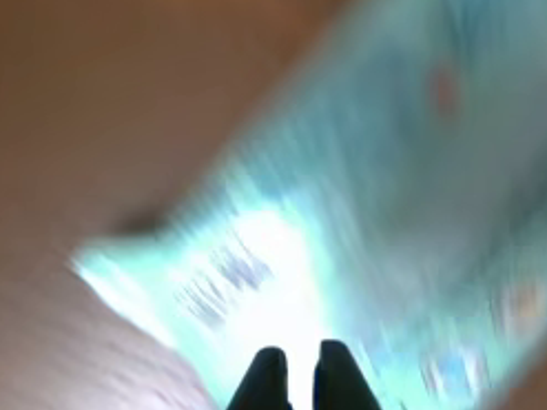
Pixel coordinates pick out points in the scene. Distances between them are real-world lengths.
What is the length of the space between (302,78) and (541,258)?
0.064 meters

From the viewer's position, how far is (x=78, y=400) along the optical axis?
17.7cm

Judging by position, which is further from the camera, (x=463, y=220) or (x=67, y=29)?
(x=67, y=29)

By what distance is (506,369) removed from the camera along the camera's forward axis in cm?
14.8

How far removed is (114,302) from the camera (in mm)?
173

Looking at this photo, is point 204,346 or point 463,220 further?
point 204,346

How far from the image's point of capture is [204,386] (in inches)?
6.78

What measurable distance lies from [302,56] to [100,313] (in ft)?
0.253

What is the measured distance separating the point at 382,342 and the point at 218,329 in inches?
1.49

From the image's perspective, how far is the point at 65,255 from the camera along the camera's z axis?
0.175 meters

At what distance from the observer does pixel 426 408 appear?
152 millimetres

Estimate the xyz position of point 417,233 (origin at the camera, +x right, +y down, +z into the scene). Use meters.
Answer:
(0.030, 0.006, 0.149)

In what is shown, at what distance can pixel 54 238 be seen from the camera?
17.5cm

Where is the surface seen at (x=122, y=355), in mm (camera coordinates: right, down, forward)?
(-36, 35, 175)

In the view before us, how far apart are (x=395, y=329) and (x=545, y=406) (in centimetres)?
4.1

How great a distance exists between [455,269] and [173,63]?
0.078 metres

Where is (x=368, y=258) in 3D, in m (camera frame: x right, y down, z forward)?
(0.020, 0.011, 0.153)

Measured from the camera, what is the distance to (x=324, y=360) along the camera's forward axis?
0.090 metres

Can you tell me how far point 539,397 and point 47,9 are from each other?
0.144 metres

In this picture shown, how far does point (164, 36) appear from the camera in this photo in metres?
0.167
